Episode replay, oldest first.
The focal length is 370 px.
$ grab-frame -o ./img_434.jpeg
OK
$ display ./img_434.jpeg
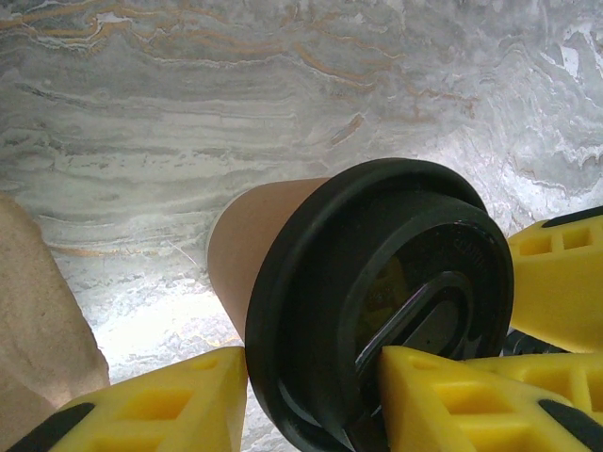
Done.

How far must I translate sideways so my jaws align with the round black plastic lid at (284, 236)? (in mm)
7mm to the left

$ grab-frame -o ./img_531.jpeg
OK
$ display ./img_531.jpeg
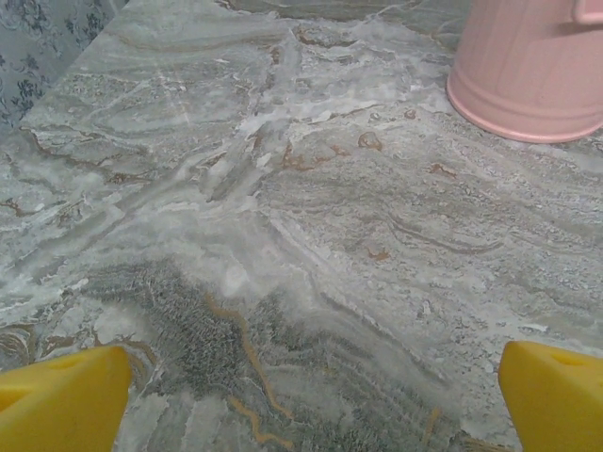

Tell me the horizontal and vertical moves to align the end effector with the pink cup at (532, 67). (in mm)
103mm to the right, 65mm up

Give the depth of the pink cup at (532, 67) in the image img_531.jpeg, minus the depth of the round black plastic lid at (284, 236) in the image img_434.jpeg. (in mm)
81mm

